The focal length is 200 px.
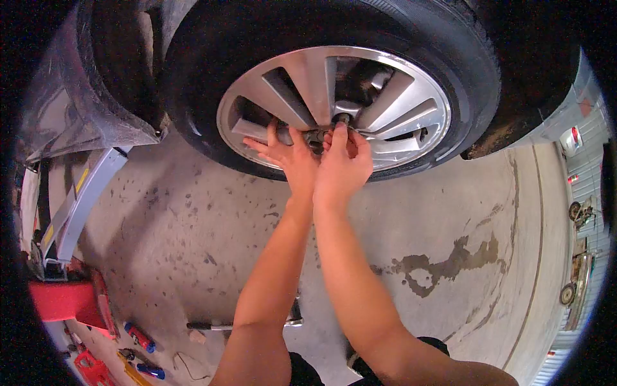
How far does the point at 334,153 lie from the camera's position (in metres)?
0.276

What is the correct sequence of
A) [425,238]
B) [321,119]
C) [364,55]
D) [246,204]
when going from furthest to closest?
[425,238] > [246,204] > [321,119] > [364,55]

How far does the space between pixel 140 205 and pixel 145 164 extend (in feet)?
0.571

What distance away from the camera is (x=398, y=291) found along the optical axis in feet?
2.180

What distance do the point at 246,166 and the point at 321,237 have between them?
306mm

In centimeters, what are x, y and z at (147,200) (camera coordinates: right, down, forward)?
(-67.4, 4.7, 58.7)

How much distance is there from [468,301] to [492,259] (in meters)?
0.334

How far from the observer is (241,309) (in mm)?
260

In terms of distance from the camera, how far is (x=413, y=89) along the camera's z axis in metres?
0.211

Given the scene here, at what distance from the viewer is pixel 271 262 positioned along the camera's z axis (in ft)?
1.018

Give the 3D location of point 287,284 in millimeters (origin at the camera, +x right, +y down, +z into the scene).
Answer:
(-44, 154, 292)

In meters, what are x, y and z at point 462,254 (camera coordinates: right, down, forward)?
(0.749, 0.335, 0.757)

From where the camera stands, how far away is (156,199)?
595 millimetres

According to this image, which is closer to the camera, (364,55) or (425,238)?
(364,55)

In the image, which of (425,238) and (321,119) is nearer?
(321,119)

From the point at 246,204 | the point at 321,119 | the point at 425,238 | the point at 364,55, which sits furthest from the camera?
the point at 425,238

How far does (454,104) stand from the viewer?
0.903 feet

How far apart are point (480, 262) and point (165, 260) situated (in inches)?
59.26

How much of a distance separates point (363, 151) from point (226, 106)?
22.4cm

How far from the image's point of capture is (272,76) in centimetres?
20.6

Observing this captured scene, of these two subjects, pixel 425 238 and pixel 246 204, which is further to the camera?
pixel 425 238

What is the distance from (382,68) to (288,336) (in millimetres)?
782

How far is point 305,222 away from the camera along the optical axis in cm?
34.2
